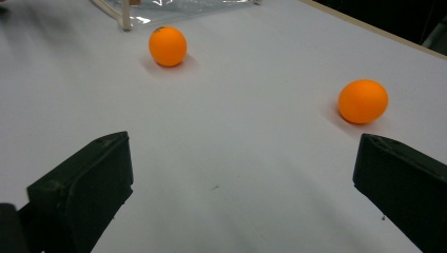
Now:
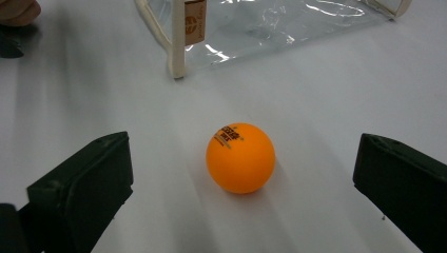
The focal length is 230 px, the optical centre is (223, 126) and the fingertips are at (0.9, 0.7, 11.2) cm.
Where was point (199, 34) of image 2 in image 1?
[137, 0]
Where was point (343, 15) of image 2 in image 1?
[228, 1]
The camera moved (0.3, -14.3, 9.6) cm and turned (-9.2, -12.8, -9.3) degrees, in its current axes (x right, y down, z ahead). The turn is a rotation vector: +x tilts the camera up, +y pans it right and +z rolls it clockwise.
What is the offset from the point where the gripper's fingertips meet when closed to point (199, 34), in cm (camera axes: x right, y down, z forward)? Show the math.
In image 1: (137, 0)
Lens distortion: small
With the camera's turn undone = (137, 0) rotated by (9.2, 12.8, 9.3) degrees = (211, -54)
Shift in y = -54 - 34 = -88 px
Pixels from centre = -54 - 126 = -180 px
Depth = (focal length * move down - pixels from centre * move ahead) / shift = (230 * (-14.3) - (-180) * 9.6) / (-88) = (-3289 - (-1728)) / (-88) = -1561 / (-88) = 17.7 cm
Right of the camera = (x - centre x) * depth / focal length = (199 - 223) * 17.7 / 230 = -1.8 cm
Down from the camera = (y - centre y) * depth / focal length = (34 - 126) * 17.7 / 230 = -7.1 cm
From the fingertips = (right, down, depth) - fingertips = (-1.8, -7.1, 17.7) - (0.9, 0.7, 11.2) = (-2.7, -7.8, 6.5) cm
Between the fingers? no
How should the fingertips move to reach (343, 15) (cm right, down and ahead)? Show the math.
In image 1: (228, 1)
Lens distortion: small
With the camera's turn undone = (228, 1) rotated by (9.2, 12.8, 9.3) degrees = (311, -51)
Shift in y = -51 - 15 = -66 px
Pixels from centre = -51 - 126 = -177 px
Depth = (focal length * move down - pixels from centre * move ahead) / shift = (230 * (-14.3) - (-177) * 9.6) / (-66) = (-3289 - (-1699.2)) / (-66) = -1589.8 / (-66) = 24.1 cm
Right of the camera ~ 12.7 cm
Down from the camera ~ -11.8 cm
From the fingertips = (right, down, depth) - fingertips = (12.7, -11.8, 24.1) - (0.9, 0.7, 11.2) = (11.8, -12.5, 12.9) cm
Between the fingers? no
